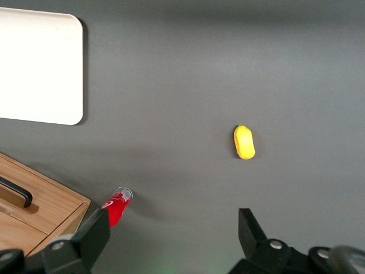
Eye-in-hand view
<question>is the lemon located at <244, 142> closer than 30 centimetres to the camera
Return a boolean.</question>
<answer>false</answer>
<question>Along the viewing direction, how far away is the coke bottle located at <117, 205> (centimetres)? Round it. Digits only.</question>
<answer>52</answer>
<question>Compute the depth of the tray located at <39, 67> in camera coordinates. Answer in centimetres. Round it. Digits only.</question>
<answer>55</answer>
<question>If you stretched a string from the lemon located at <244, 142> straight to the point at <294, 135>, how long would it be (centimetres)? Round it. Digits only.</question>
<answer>15</answer>
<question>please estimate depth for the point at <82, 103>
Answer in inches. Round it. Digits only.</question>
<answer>22</answer>
